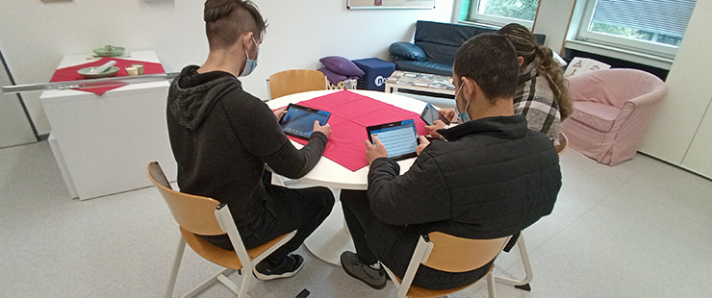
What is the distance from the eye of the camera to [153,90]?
2229 mm

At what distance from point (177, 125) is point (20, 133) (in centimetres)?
269

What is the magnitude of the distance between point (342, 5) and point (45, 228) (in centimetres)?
324

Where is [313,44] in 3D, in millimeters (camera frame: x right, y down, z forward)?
(-475, -1157, 3979)

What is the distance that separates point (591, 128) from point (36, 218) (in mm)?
4023

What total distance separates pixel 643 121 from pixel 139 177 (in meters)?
3.82

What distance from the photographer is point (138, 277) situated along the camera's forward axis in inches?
68.2

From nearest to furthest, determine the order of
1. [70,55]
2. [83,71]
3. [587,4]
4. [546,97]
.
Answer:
[546,97]
[83,71]
[70,55]
[587,4]

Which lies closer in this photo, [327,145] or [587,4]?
[327,145]

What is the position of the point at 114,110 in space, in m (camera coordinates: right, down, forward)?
(-1.46, -0.23, 2.16)

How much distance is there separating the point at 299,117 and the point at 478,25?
13.0 feet

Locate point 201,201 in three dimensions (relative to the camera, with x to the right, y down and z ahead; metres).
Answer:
(-0.45, 0.15, 1.04)

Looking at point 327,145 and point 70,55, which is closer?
point 327,145

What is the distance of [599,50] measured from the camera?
363 cm

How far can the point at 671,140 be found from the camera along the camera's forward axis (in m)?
2.95

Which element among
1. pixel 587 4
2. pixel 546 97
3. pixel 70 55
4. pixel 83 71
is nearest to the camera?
pixel 546 97

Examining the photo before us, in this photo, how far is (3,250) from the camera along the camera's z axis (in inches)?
73.5

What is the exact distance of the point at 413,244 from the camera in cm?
119

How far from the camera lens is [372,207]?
1149mm

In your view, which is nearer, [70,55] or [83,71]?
[83,71]

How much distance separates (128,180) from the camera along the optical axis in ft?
7.73

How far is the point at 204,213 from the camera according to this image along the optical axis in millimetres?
1078

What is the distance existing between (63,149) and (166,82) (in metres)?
0.69
